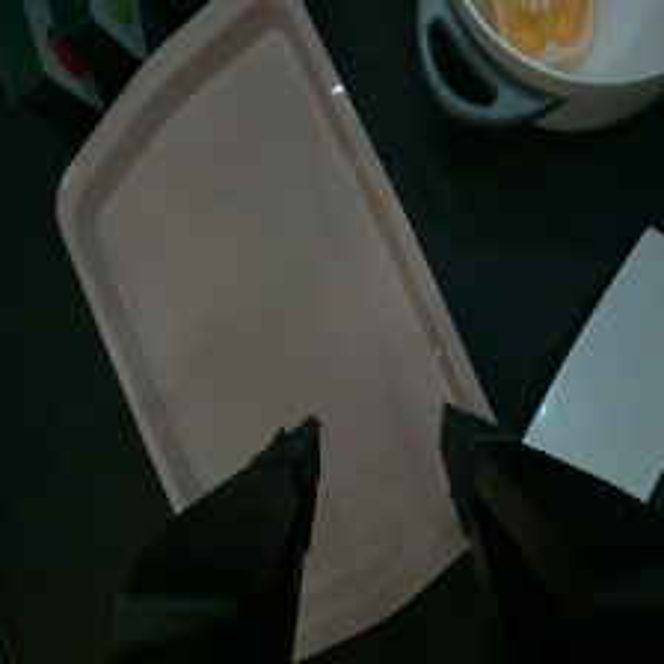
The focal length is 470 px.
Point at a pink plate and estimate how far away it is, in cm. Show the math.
Pixel: (232, 297)
Edge pixels: (126, 388), (421, 257)
Size in the image = √((421 − 126)² + (388 − 257)²) = 323 px
True size ≈ 16.4 cm
Depth = focal length × true size ÷ size in the image = 470 × 16.4 ÷ 323 = 23.9 cm
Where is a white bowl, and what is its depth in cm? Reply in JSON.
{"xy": [644, 51], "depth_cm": 19.6}
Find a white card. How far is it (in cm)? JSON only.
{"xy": [644, 357], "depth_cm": 19.9}
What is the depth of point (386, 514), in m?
0.23
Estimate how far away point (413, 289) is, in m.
0.22
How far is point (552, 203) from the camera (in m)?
0.21
